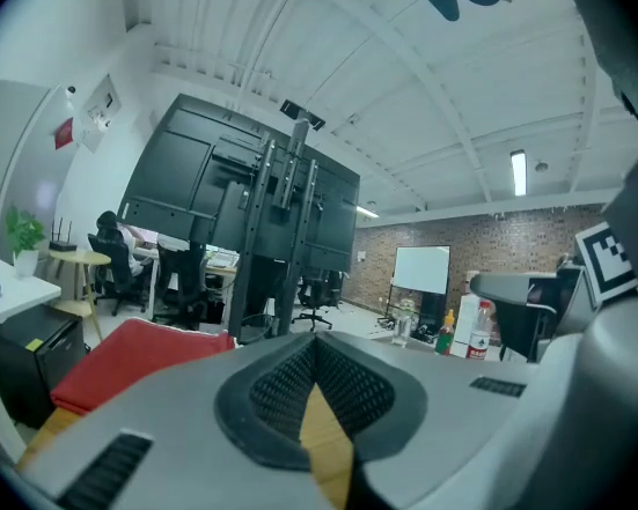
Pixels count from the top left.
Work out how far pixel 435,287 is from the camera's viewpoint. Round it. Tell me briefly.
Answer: The camera is 10 feet from pixel 435,287.
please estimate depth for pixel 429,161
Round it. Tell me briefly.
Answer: I'd estimate 8 feet.
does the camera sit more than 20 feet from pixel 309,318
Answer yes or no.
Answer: no
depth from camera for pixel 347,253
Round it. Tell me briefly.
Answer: That's 4 feet.
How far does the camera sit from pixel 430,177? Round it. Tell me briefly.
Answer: 10 feet.
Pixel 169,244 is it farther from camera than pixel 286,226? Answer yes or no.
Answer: yes
